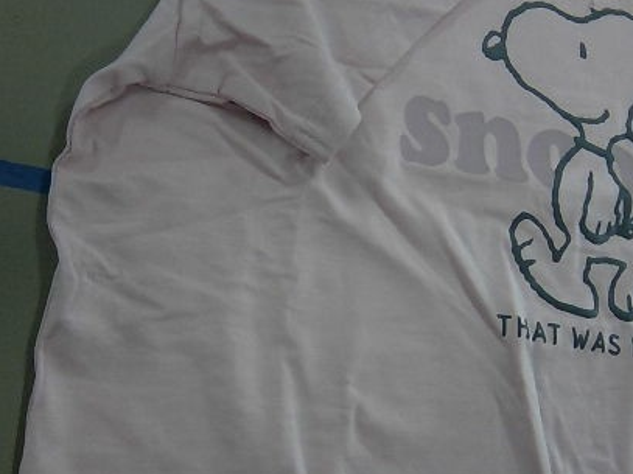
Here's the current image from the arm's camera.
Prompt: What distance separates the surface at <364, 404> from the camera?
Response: It's about 30.4 cm away.

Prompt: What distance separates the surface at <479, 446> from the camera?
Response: It's about 31.6 cm away.

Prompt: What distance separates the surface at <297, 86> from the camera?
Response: It's about 32.0 cm away.

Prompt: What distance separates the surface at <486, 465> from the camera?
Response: It's about 31.5 cm away.

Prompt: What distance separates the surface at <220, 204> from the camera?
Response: It's about 30.3 cm away.

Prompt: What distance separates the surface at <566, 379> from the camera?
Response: It's about 33.7 cm away.

